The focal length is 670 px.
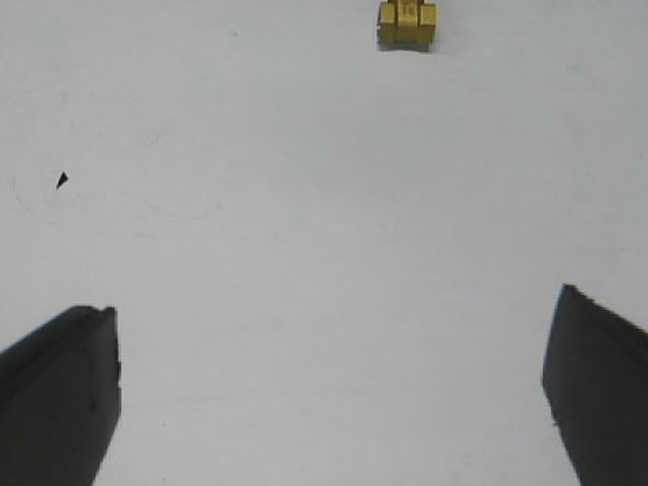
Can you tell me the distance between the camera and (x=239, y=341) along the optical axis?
322mm

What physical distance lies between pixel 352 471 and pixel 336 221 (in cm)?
12.2

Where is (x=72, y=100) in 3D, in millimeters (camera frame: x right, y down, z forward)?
(-144, -82, 383)

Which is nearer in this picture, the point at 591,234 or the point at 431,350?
the point at 431,350

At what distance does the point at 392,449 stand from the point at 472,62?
9.19 inches

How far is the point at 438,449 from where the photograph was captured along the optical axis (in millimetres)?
302

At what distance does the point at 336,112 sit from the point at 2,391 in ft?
1.05

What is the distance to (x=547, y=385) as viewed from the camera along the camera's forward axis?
11.4 centimetres

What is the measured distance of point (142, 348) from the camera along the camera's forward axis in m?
0.32

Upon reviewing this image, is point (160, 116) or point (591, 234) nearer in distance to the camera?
point (591, 234)

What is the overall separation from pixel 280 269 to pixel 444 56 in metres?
0.17

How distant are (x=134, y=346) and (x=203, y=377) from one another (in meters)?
0.04

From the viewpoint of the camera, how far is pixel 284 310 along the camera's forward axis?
0.33m

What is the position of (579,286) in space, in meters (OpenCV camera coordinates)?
(0.128, 0.021, 0.338)

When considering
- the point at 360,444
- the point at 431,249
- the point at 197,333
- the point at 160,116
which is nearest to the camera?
the point at 360,444

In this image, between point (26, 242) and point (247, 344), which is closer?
point (247, 344)

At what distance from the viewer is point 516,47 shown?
0.41 meters

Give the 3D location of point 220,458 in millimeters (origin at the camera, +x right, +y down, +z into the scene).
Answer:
(-45, 92, 299)

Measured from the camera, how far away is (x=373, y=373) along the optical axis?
316 mm

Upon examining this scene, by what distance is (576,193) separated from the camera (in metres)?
0.36

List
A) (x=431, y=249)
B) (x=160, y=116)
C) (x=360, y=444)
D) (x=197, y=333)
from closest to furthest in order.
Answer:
(x=360, y=444)
(x=197, y=333)
(x=431, y=249)
(x=160, y=116)

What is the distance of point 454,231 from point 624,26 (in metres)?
0.19

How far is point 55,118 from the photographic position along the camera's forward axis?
1.237 ft
